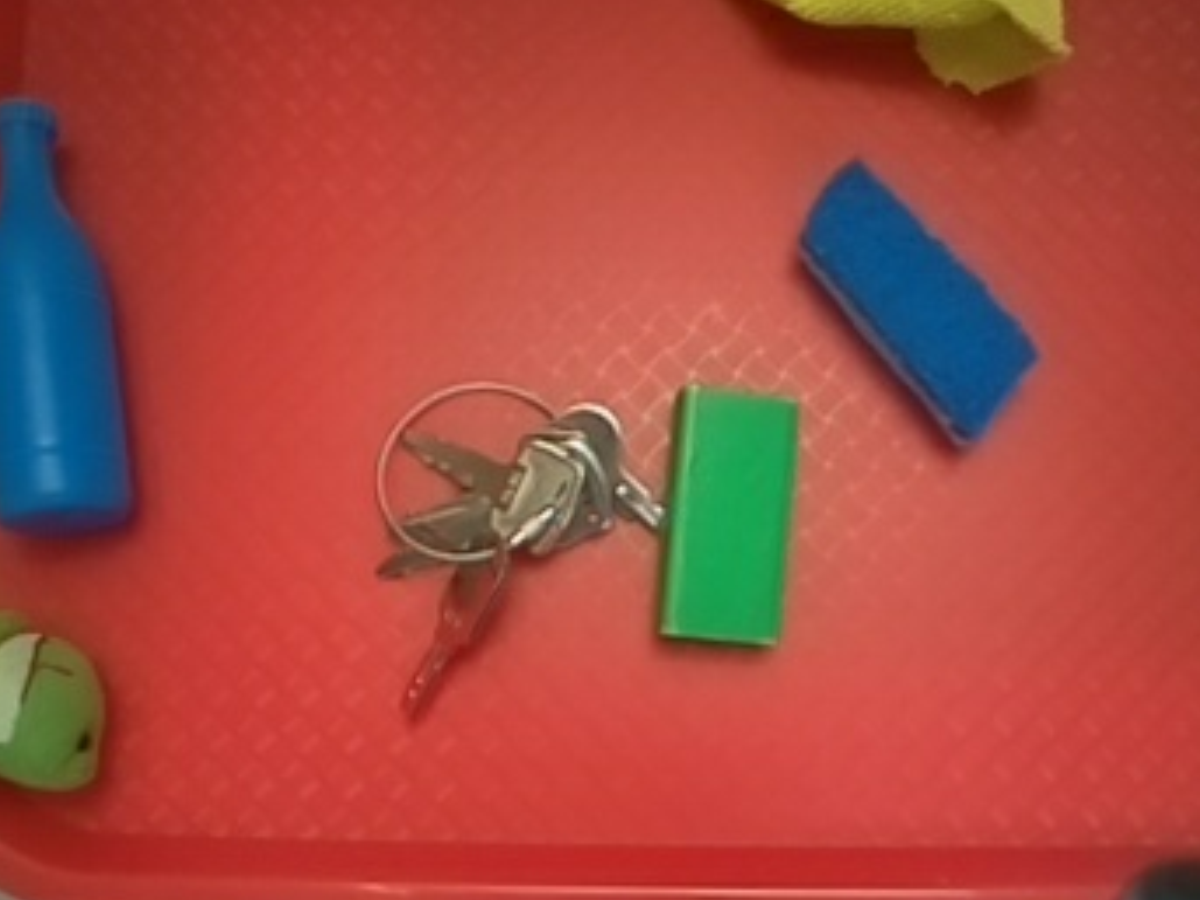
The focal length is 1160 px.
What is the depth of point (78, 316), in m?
0.290
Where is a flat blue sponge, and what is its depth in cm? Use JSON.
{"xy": [918, 299], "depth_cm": 29.7}
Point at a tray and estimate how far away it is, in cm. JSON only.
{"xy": [1093, 716], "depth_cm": 30.7}
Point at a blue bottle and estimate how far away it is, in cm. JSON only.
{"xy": [47, 362], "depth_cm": 28.4}
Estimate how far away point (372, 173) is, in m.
0.313
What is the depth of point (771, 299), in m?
0.312
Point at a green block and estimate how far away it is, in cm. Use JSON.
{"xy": [732, 509], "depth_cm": 29.6}
